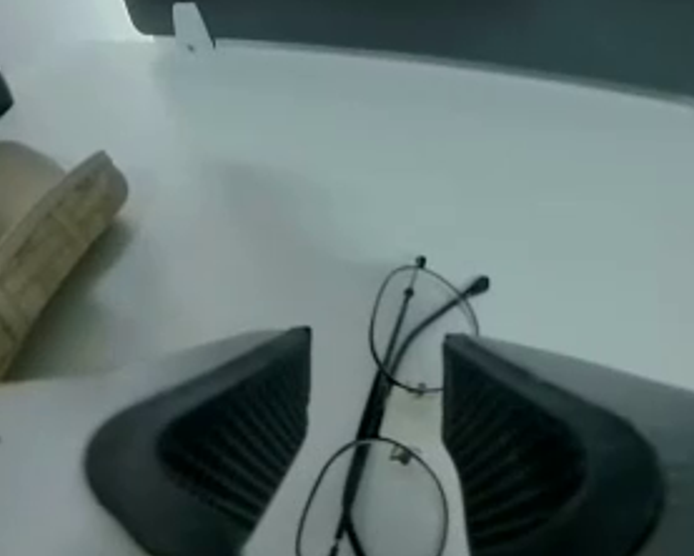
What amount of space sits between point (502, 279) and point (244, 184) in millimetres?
160

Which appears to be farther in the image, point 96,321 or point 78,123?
point 78,123

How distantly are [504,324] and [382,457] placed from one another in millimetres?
74

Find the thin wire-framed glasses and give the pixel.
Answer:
(377, 512)

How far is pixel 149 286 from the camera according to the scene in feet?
0.640

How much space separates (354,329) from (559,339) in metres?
0.089

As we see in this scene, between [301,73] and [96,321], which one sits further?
[301,73]

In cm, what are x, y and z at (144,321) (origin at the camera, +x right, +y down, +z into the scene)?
(-9.9, 2.6, 18.5)

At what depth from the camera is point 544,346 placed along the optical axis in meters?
0.156

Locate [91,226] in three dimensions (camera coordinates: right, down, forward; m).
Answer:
(-0.121, -0.017, 0.165)

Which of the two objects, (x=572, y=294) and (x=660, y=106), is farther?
(x=660, y=106)

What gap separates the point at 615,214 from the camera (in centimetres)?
18.4

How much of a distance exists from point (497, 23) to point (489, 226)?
174mm

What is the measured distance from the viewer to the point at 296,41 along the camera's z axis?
312 millimetres

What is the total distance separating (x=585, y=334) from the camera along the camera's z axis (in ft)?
0.508

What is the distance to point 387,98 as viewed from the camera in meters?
0.265

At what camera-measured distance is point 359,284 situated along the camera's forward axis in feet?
0.604

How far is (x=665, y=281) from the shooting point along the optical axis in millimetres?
158
